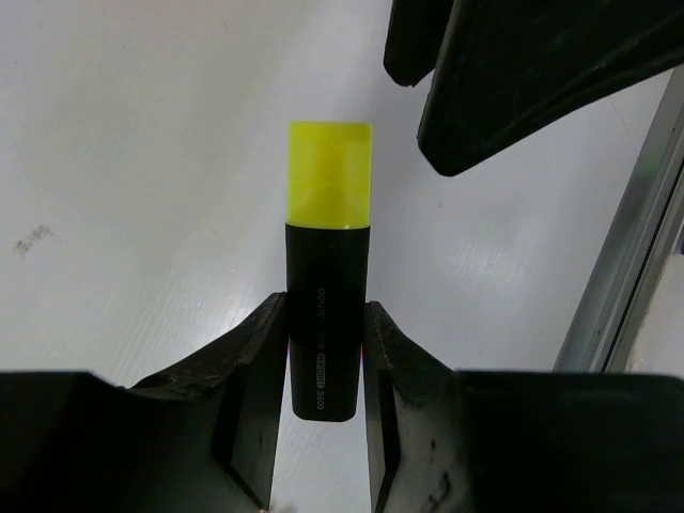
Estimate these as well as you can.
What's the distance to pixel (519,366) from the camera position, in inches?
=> Somewhere near 12.7 inches.
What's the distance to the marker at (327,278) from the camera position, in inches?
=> Somewhere near 5.4 inches.
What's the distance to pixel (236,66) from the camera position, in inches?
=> Somewhere near 12.0 inches.
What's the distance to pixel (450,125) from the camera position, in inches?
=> Somewhere near 3.4 inches.
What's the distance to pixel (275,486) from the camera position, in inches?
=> Somewhere near 11.6 inches.
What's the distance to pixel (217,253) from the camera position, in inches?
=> Somewhere near 11.7 inches.
